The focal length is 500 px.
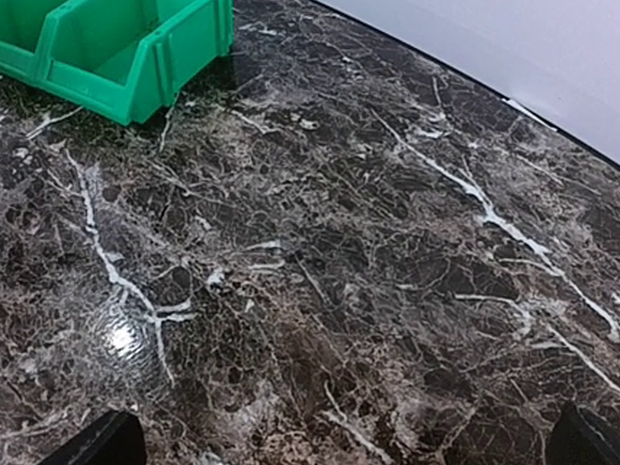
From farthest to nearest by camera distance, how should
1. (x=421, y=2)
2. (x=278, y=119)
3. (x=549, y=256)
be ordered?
(x=421, y=2) > (x=278, y=119) > (x=549, y=256)

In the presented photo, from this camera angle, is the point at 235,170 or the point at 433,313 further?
the point at 235,170

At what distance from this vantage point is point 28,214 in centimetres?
34.6

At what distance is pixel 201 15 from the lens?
0.407m

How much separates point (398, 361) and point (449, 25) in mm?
370

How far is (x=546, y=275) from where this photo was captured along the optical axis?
332mm

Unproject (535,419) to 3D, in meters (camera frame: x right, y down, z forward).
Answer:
(0.134, 0.116, 0.268)

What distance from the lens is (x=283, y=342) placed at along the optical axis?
298 millimetres

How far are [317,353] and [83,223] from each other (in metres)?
0.195

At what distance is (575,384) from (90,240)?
1.131 ft

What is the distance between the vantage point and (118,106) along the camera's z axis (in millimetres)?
370

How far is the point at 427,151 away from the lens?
0.403 meters

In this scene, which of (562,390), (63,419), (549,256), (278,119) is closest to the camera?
(63,419)

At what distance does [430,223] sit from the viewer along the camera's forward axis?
358mm

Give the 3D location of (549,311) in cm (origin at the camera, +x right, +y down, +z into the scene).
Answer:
(16.4, 5.7, 31.4)

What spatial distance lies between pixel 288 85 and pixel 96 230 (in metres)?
0.220

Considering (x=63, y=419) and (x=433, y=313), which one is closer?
(x=63, y=419)

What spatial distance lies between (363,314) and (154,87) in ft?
0.828

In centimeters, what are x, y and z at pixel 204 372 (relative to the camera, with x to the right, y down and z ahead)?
(-6.3, 8.3, 28.3)

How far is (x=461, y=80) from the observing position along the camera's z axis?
469 millimetres

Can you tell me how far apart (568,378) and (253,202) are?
0.825 feet

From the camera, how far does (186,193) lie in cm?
36.5

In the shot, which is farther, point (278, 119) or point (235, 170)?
point (278, 119)
